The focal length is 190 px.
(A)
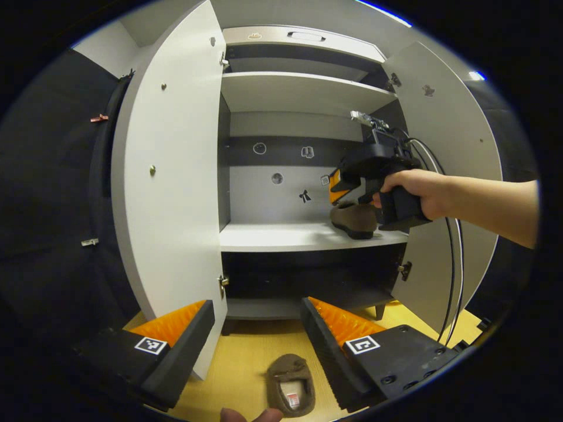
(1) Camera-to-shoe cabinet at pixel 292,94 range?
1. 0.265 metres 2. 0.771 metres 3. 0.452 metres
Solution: 3
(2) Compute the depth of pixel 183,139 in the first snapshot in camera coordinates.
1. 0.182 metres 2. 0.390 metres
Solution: 1
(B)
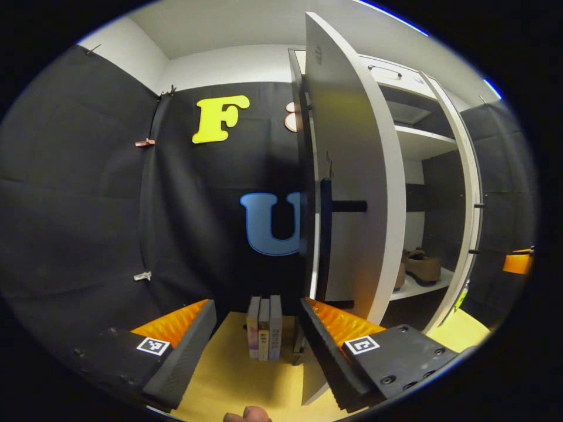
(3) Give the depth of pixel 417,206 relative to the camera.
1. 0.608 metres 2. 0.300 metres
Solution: 1
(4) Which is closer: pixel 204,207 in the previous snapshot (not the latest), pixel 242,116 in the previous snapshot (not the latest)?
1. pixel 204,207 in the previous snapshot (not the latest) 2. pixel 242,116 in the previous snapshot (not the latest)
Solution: 1
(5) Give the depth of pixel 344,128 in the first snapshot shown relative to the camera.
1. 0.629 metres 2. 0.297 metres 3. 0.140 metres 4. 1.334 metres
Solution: 1
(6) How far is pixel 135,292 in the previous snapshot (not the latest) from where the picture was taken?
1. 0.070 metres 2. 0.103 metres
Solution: 2
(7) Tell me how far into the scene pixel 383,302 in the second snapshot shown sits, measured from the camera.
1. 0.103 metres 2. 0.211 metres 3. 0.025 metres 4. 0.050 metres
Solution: 1
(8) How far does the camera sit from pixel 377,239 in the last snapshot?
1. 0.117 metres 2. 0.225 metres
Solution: 1
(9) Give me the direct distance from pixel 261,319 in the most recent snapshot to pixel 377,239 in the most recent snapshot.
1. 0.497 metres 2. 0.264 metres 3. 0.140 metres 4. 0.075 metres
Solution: 1
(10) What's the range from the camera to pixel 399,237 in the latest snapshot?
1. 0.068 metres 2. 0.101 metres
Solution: 2
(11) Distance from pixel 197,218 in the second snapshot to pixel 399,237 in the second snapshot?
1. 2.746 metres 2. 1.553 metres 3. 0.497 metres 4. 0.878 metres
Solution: 4
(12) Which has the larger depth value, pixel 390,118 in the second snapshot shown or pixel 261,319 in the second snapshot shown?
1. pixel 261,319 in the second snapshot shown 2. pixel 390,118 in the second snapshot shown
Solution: 1
